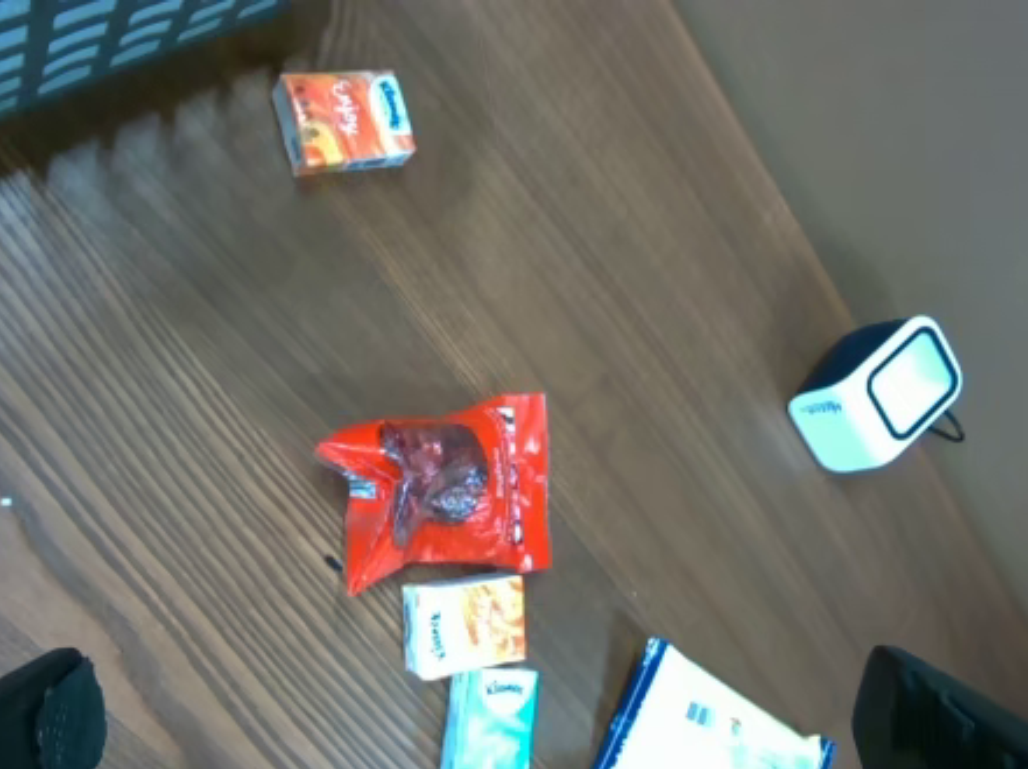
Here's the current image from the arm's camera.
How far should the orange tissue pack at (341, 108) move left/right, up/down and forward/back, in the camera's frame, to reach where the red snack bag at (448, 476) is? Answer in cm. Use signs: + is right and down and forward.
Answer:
6.2, 21.2, -1.0
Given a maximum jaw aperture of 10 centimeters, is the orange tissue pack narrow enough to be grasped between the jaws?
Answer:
yes
